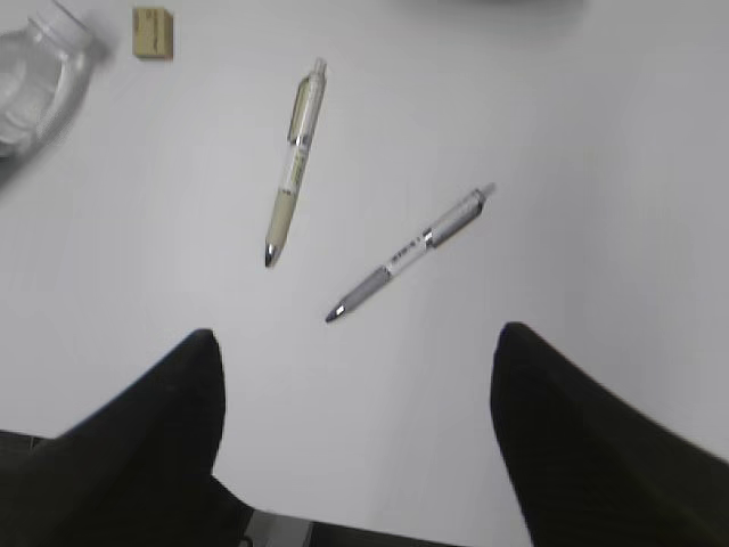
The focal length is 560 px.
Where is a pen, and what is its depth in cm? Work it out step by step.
Position in the image: (434, 236)
Edge pixels: (328, 322), (494, 187)
Apparent span = √((494 − 328)² + (322 − 187)²) = 214 px
Real span ≈ 14.3 cm
Distance = focal length × real span / apparent span = 560 × 14.3 / 214 = 37.4 cm
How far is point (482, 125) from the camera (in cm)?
37.3
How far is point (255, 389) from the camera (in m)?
0.38
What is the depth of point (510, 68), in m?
0.37
